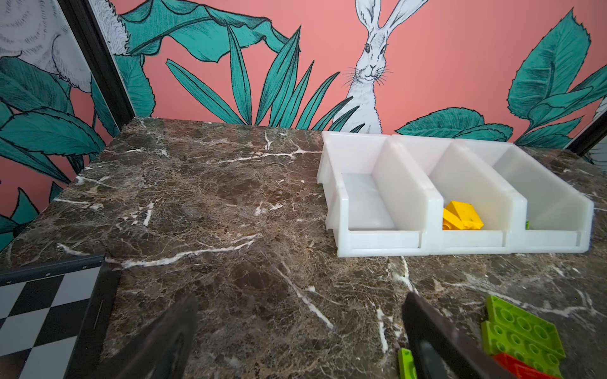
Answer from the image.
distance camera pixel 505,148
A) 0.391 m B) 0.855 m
A

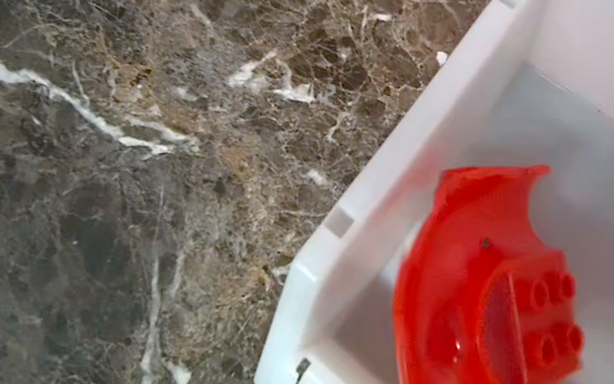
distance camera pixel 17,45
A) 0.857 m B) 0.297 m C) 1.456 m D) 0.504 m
B

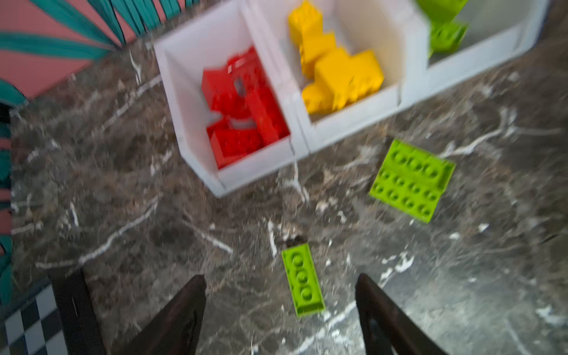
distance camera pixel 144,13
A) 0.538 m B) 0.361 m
B

